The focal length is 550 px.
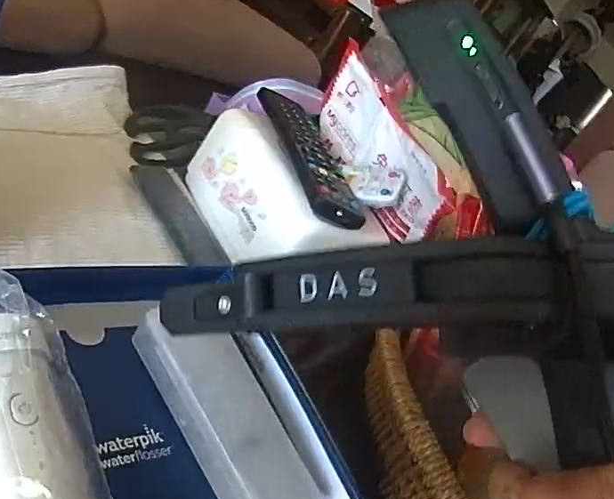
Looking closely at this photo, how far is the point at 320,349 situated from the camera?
18.20 inches

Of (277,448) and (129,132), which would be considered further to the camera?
(129,132)

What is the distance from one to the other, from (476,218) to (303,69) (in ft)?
3.429

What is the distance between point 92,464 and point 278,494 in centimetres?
10.1

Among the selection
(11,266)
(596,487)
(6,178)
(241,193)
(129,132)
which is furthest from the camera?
(129,132)

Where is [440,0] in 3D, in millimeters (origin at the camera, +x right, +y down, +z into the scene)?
(44, -76, 152)

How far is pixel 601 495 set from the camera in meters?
0.126

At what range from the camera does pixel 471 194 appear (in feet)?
1.401

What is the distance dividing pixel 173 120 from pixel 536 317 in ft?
1.663

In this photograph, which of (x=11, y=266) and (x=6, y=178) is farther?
(x=6, y=178)

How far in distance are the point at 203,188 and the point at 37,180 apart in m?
0.148

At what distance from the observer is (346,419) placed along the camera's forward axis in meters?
0.415

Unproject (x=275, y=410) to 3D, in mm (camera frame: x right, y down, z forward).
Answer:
(-15, 82, 272)

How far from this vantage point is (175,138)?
0.548m

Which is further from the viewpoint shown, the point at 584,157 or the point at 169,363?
the point at 584,157

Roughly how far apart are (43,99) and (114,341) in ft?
1.227

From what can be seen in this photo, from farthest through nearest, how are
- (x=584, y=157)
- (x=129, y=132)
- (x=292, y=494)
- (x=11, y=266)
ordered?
(x=584, y=157) > (x=129, y=132) > (x=11, y=266) > (x=292, y=494)

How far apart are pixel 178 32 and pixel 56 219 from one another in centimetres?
85.4

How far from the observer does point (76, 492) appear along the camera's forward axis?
5.73 inches

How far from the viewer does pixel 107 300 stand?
0.842 ft

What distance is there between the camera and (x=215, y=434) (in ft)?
0.760

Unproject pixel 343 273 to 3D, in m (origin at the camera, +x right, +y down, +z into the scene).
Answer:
(0.009, 0.006, 0.138)

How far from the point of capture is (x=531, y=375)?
6.12 inches
